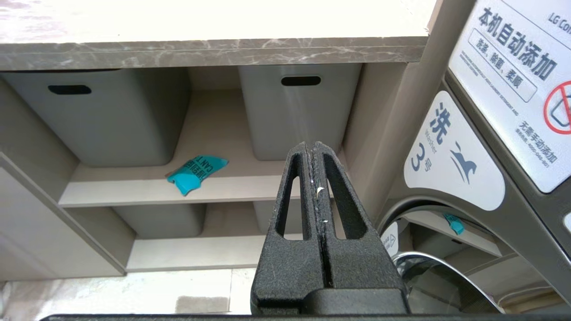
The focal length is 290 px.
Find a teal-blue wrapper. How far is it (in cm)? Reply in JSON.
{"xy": [187, 177], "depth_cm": 71.1}
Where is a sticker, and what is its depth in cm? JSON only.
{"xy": [451, 167], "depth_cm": 32.2}
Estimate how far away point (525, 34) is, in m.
0.223
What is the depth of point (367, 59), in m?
0.390
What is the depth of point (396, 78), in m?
0.440
